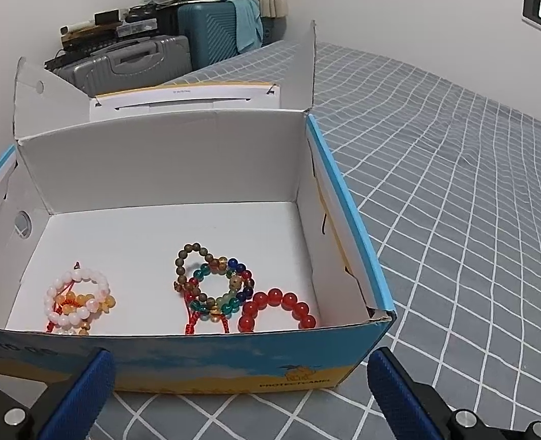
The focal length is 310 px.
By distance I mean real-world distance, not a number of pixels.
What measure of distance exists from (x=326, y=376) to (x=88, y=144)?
319mm

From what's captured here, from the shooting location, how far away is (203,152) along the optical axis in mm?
324

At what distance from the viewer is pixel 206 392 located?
0.200 m

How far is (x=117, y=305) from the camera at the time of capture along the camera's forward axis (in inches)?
10.21

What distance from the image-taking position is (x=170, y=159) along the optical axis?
1.063ft

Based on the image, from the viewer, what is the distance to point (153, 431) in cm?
17.9

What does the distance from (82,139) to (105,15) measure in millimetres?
834

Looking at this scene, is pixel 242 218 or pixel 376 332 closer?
pixel 376 332

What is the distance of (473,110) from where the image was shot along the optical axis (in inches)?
32.80

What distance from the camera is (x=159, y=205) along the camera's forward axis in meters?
0.363

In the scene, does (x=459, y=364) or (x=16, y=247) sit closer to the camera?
(x=459, y=364)

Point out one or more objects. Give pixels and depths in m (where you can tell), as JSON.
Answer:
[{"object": "red bead bracelet", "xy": [277, 312]}, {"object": "open cardboard box", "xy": [236, 365], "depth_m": 0.162}, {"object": "grey checked cover", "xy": [465, 218], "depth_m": 0.414}]

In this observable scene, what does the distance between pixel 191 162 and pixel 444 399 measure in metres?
0.340

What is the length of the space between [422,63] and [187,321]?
1230 millimetres

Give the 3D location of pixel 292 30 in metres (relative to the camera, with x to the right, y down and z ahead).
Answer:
(0.116, -0.867, 1.236)

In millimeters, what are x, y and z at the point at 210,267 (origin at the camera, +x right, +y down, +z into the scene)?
(-57, 45, 294)

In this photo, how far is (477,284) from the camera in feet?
0.995

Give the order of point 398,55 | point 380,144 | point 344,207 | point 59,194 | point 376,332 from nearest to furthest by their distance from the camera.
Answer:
1. point 376,332
2. point 344,207
3. point 59,194
4. point 380,144
5. point 398,55
